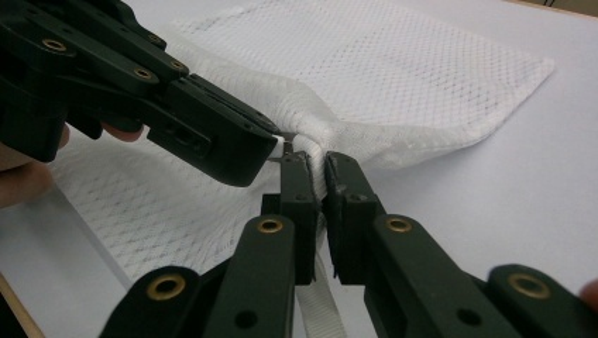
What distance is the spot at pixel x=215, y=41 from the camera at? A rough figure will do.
32 centimetres
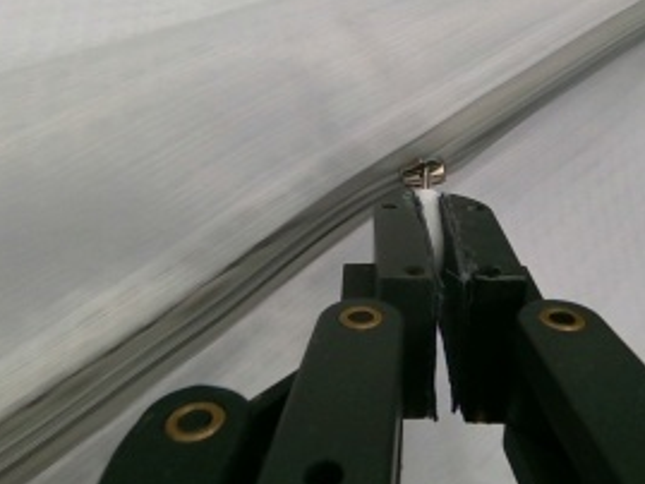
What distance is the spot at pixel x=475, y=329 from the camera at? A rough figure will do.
8 centimetres
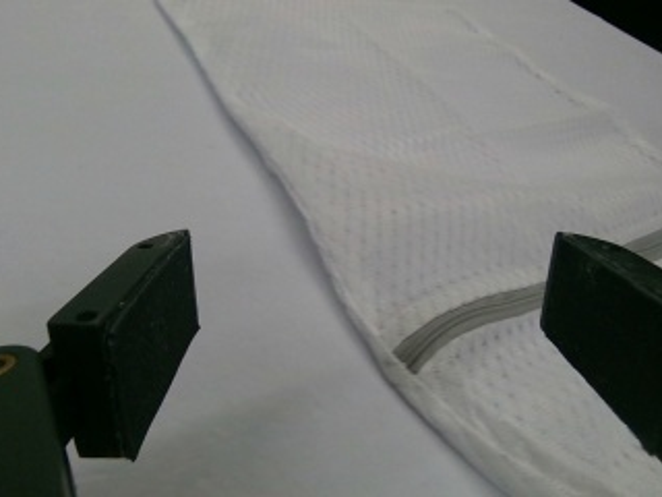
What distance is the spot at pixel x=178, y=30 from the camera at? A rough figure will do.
30 centimetres
